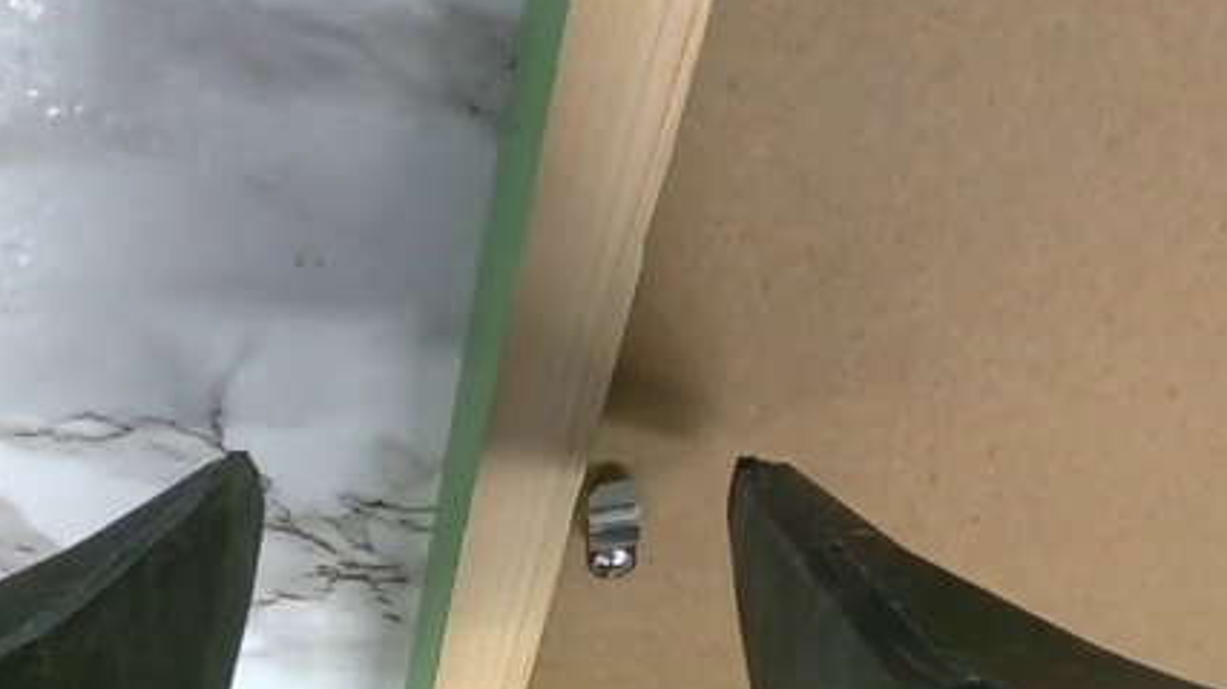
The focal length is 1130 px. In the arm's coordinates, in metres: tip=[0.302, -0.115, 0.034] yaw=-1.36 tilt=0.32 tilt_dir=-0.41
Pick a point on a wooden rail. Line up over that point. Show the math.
Wooden rail: at (630, 78)
Where the gripper would land: (501, 484)
Offset right in the image ≈ 0.016 m
Offset up in the image ≈ 0.056 m
Image right, in the arm's axes = (cos(yaw), sin(yaw)) = (cos(-1.36), sin(-1.36)) = (0.209, -0.978)
Image up, in the arm's axes = (-sin(yaw), cos(yaw)) = (0.978, 0.209)
Move = offset right · image right + offset up · image up = 0.016 · (0.209, -0.978) + 0.056 · (0.978, 0.209) = (0.058, -0.004) m
Goal = tip + move = (0.302, -0.115) + (0.058, -0.004) = (0.360, -0.119) m
Distance to move = √(0.058² + (-0.004)²) = 0.058 m
Lined up before the move (within 0.02 m)? 0.058 ≥ 0.02, so no
